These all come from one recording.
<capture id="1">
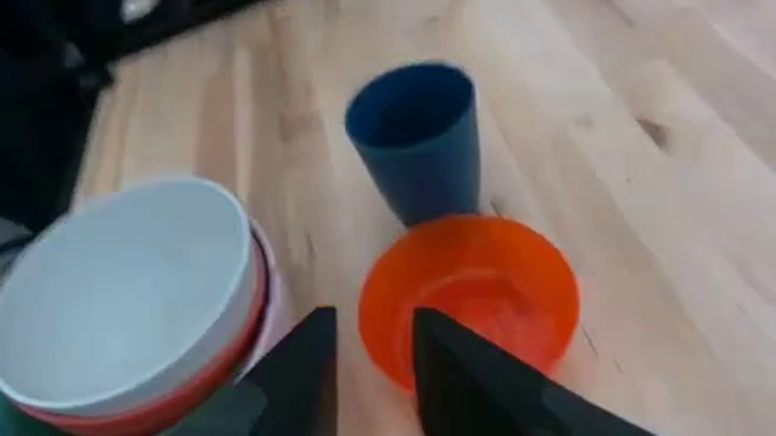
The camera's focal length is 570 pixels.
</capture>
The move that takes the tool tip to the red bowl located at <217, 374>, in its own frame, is 6.0cm left, 10.2cm down and 13.2cm forward.
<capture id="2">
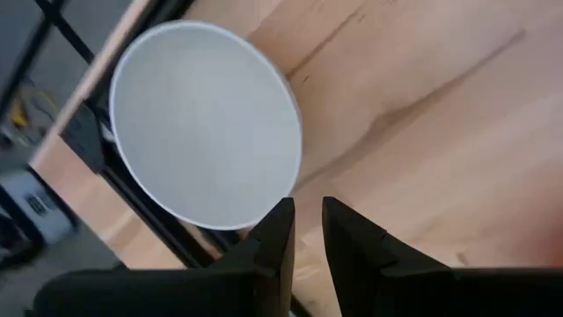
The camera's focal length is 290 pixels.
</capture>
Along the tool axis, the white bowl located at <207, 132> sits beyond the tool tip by 14.4cm.
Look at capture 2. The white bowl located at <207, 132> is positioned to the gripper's left.
